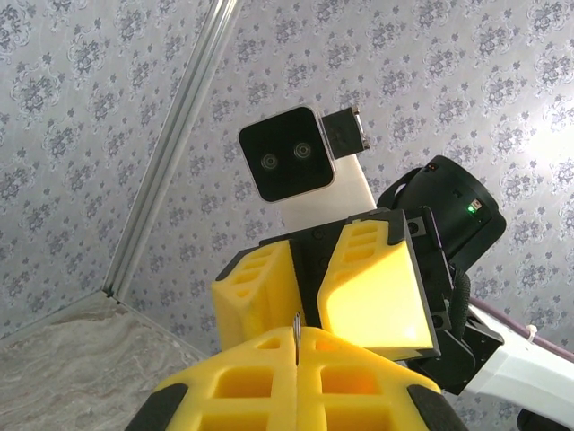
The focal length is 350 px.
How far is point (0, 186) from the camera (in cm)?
46.4
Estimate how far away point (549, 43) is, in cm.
58.6
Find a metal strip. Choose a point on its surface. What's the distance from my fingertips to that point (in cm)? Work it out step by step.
Where the fingertips would meet: pixel (296, 348), depth ≈ 9.3 cm
Metal strip: pixel (220, 20), depth ≈ 68.4 cm
Ahead = object depth − fingertip depth = 68.4 − 9.3 = 59.1 cm
Right of the fingertips ≈ -14.1 cm
Down from the fingertips ≈ -41.8 cm
Straight-line distance = √(ahead² + right² + down²) = √(59.1² + (-14.1)² + (-41.8)²) = 73.7 cm
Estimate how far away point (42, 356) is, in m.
0.59
